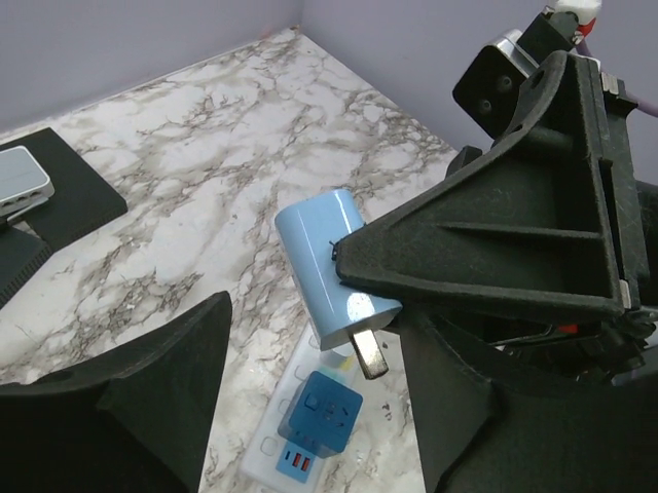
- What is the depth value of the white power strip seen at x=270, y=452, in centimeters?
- Roughly 41 centimeters
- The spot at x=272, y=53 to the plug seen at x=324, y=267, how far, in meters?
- Roughly 0.81 meters
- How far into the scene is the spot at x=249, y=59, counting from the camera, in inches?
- Roughly 31 inches
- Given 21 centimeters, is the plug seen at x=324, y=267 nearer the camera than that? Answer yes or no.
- Yes
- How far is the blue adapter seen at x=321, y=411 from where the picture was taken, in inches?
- Roughly 15 inches
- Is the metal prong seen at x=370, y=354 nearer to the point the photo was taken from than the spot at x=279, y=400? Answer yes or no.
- Yes
